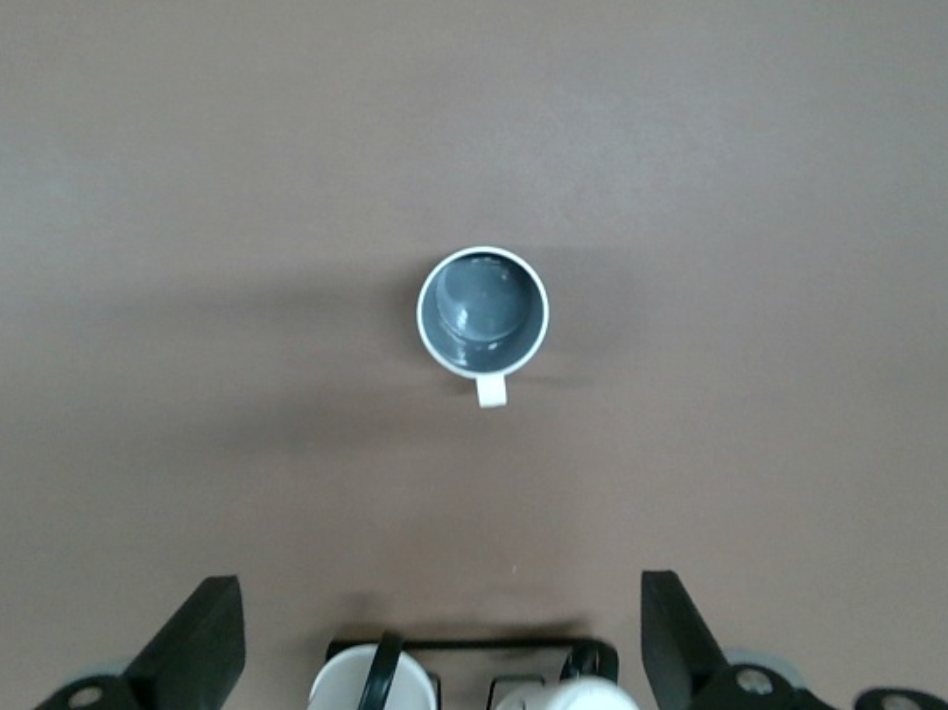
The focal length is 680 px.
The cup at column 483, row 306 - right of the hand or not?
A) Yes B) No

A

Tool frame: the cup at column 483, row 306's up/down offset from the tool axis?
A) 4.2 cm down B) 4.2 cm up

B

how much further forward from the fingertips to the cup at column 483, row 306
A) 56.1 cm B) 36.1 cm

B

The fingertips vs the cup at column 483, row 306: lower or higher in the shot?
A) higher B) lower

B

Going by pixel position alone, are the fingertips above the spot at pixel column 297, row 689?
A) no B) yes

B

